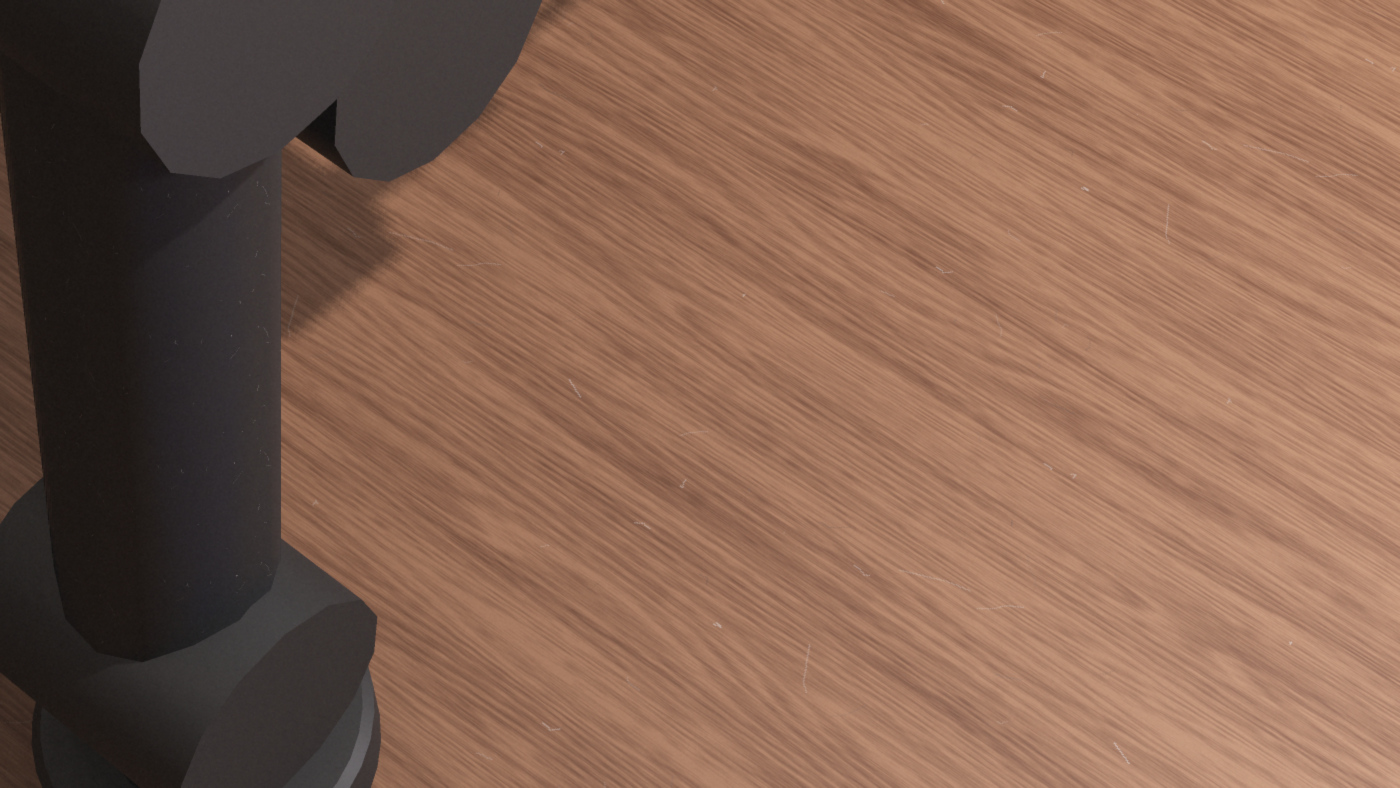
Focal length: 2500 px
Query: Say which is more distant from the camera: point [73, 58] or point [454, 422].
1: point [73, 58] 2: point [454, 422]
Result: 2
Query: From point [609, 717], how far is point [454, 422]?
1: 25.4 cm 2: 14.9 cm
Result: 2
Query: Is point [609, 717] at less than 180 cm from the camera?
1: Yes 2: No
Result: 1
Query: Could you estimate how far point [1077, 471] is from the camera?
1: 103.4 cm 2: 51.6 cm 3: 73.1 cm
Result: 1
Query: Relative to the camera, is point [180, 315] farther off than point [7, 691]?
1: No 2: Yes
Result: 1
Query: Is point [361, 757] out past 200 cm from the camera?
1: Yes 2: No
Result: 2
